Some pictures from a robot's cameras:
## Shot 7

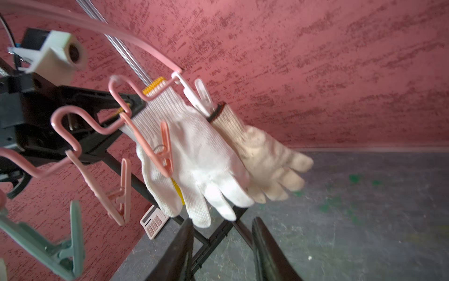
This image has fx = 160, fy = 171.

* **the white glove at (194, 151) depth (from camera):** 19.5 cm
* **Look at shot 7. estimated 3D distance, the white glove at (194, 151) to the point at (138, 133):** 6.5 cm
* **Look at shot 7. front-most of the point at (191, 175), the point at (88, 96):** The point at (88, 96)
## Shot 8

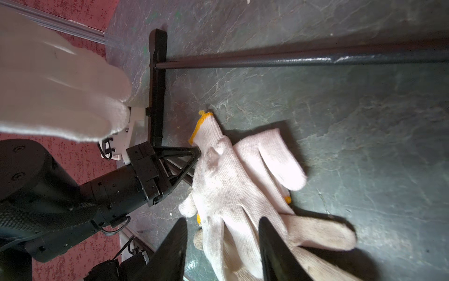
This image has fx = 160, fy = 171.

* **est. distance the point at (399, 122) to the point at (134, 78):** 54.0 cm
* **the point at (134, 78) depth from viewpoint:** 45.9 cm
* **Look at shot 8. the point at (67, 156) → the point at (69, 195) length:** 60.9 cm
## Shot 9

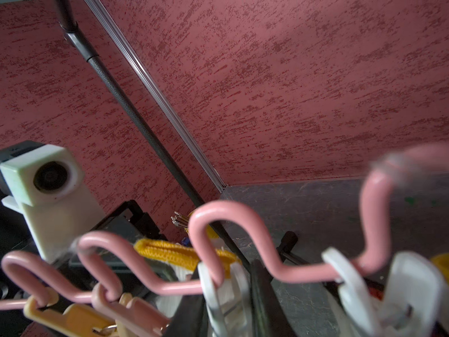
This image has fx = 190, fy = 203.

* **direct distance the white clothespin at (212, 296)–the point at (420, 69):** 56.8 cm
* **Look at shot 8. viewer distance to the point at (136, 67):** 44.1 cm
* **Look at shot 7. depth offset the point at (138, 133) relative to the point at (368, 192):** -17.9 cm
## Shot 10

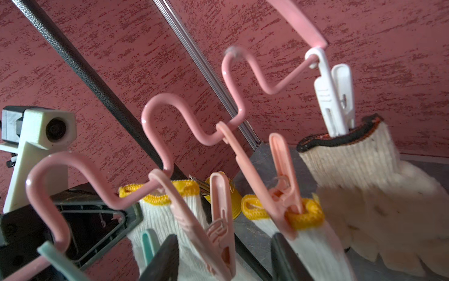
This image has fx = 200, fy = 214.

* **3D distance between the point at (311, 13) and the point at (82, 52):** 63.6 cm
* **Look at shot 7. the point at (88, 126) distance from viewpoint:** 16.4 cm
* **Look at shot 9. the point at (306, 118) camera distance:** 57.4 cm
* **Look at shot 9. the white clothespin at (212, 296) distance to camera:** 7.1 cm
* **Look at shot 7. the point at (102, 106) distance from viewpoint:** 18.4 cm
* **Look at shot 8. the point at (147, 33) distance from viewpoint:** 39.0 cm
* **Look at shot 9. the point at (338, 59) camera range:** 43.8 cm
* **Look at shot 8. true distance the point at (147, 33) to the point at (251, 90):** 34.5 cm
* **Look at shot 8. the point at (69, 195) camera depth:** 14.9 cm
